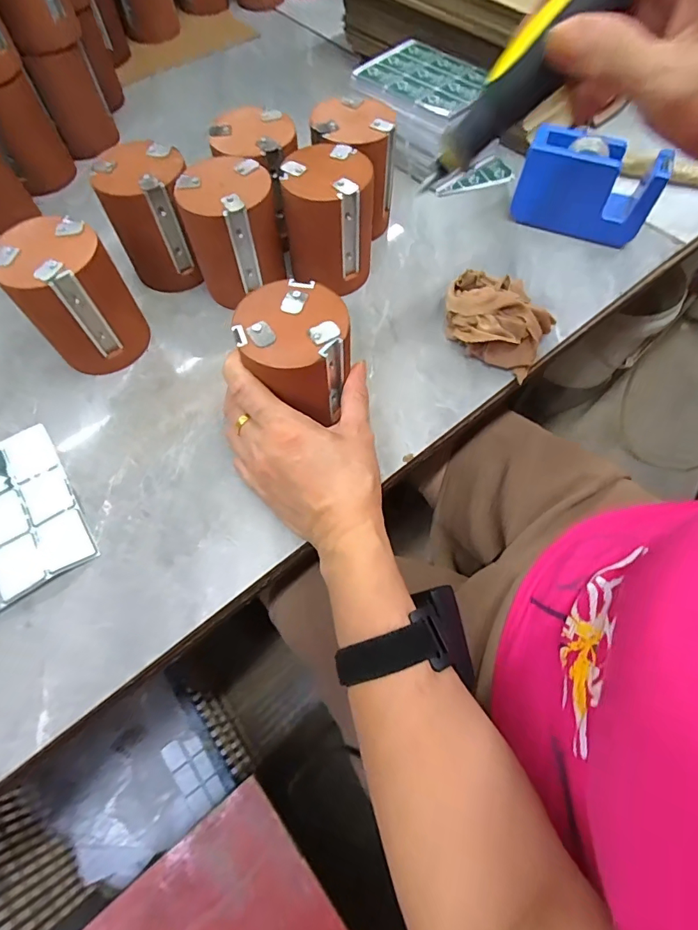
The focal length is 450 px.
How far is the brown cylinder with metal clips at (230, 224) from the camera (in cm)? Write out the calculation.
Opposite edges: (211, 157), (258, 288)
Physical size ~ 12.8 cm
Apparent size = sqrt((258 - 211)**2 + (288 - 157)**2) = 139 px
Distance from the camera = focal length * physical size / apparent size = 450 * 12.8 / 139 = 41.4 cm
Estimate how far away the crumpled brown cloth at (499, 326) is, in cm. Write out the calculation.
Opposite edges: (447, 289), (540, 343)
Physical size ~ 9.9 cm
Apparent size = sqrt((540 - 447)**2 + (343 - 289)**2) = 108 px
Distance from the camera = focal length * physical size / apparent size = 450 * 9.9 / 108 = 41.2 cm
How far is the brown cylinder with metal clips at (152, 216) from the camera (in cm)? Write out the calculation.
Opposite edges: (134, 140), (157, 291)
Physical size ~ 14.3 cm
Apparent size = sqrt((157 - 134)**2 + (291 - 140)**2) = 153 px
Distance from the camera = focal length * physical size / apparent size = 450 * 14.3 / 153 = 42.1 cm
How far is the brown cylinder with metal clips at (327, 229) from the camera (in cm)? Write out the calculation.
Opposite edges: (339, 145), (339, 295)
Physical size ~ 14.1 cm
Apparent size = 295 - 145 = 150 px
Distance from the camera = focal length * physical size / apparent size = 450 * 14.1 / 150 = 42.3 cm
